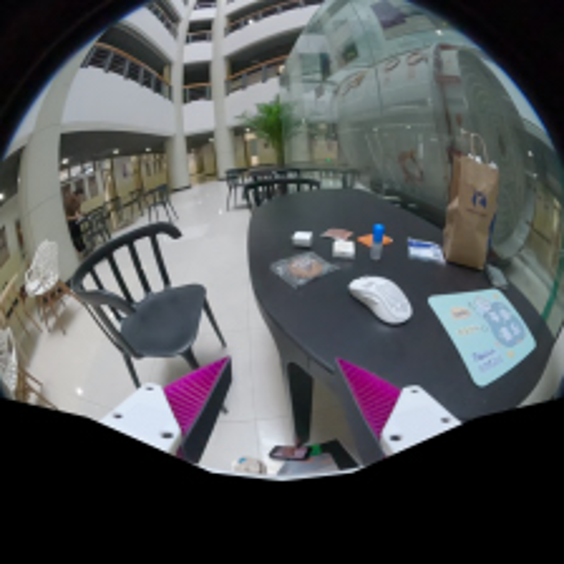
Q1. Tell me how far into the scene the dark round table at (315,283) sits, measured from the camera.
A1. 420mm

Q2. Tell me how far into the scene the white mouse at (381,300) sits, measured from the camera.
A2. 321mm

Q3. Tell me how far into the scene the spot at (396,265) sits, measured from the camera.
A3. 460mm

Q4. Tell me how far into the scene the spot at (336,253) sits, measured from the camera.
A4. 500mm

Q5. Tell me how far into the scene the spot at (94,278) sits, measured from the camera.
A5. 648mm

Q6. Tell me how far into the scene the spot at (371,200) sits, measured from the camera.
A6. 1056mm

